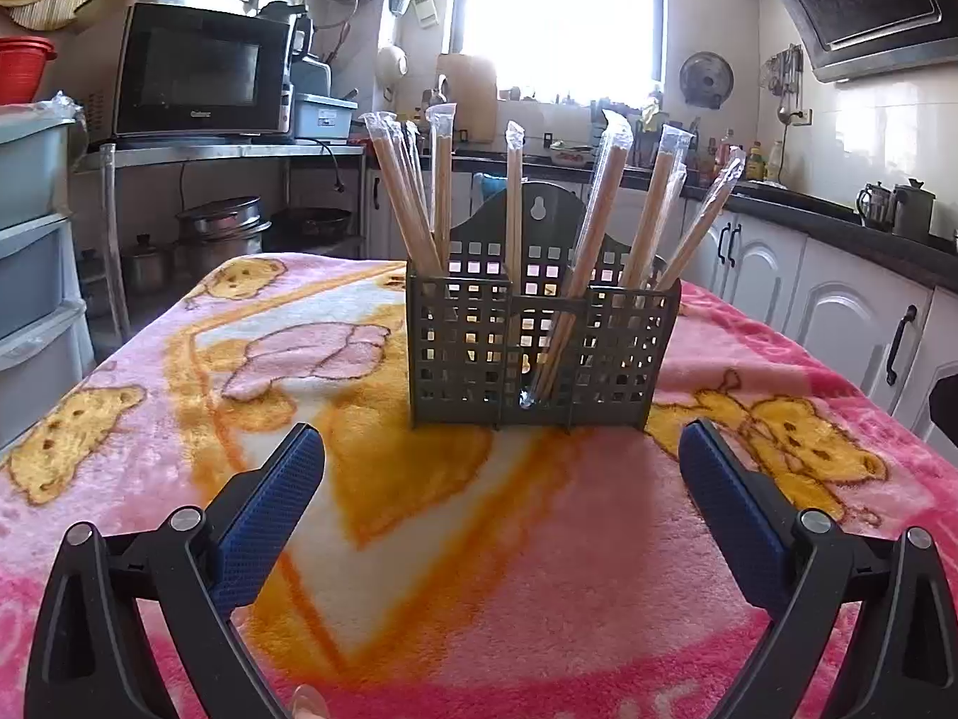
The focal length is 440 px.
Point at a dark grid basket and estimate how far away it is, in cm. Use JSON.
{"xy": [466, 373], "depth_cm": 28.5}
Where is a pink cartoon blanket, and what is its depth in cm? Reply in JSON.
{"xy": [474, 591], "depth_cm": 17.0}
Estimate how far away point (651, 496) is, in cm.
23.6
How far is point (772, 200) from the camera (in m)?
1.061
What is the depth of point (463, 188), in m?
1.604
